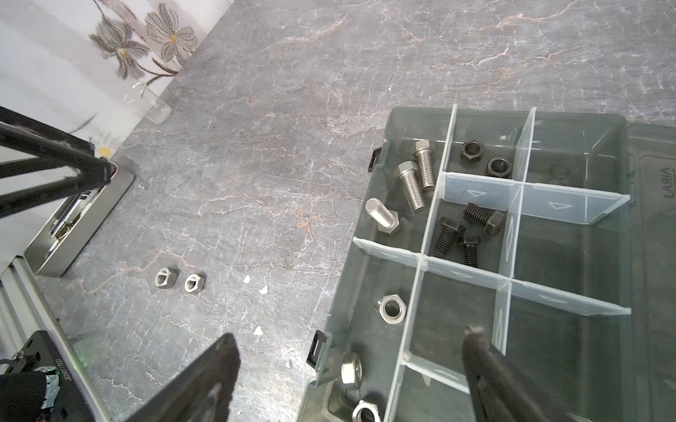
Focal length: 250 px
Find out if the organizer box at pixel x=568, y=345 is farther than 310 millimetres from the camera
No.
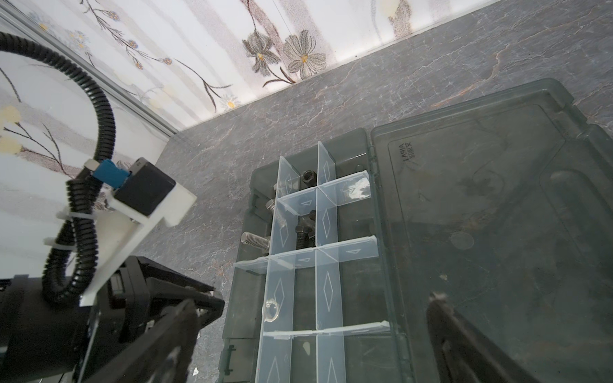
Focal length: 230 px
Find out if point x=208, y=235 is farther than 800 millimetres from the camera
No.
